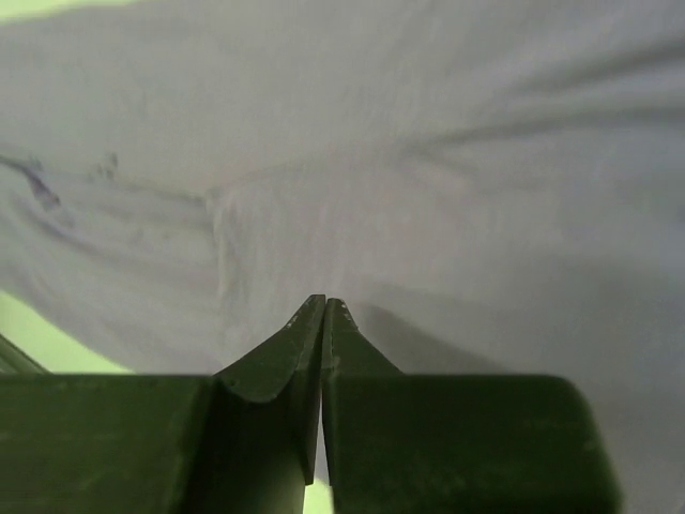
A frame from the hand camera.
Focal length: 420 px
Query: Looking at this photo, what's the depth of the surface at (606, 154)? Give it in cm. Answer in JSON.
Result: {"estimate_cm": 12.7}
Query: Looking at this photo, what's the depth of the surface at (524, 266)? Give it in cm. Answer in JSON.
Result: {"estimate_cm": 14.5}
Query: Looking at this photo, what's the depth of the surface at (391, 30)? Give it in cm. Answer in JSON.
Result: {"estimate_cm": 15.7}
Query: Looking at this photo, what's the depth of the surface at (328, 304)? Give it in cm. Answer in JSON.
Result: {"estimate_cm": 14.4}
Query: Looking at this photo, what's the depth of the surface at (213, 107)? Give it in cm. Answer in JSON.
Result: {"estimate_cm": 21.5}
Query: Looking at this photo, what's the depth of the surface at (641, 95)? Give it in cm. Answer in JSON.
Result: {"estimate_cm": 12.0}
